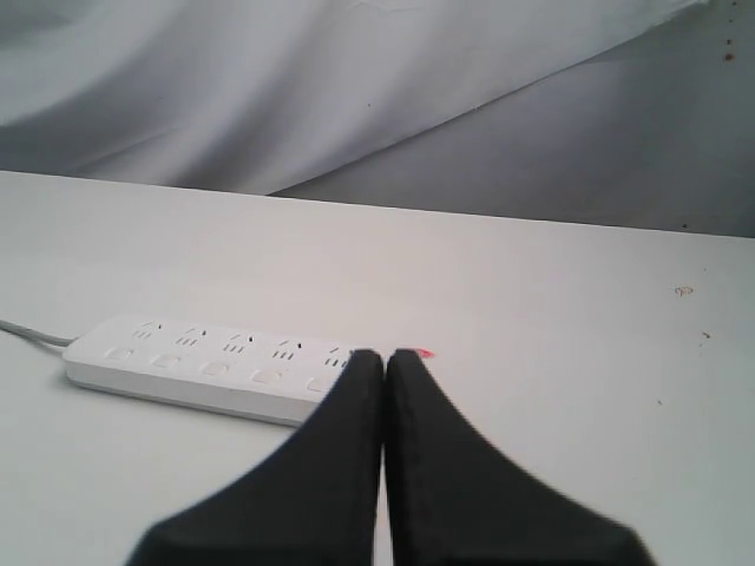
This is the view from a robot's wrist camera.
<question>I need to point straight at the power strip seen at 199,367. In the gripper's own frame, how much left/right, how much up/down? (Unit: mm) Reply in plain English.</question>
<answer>The in-plane displacement from the gripper axis to the power strip seen at 199,367 amounts to 126 millimetres left and 148 millimetres down.</answer>
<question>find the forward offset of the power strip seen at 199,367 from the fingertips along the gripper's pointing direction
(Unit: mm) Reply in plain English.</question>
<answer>The axial distance from the jaws to the power strip seen at 199,367 is 269 millimetres.</answer>
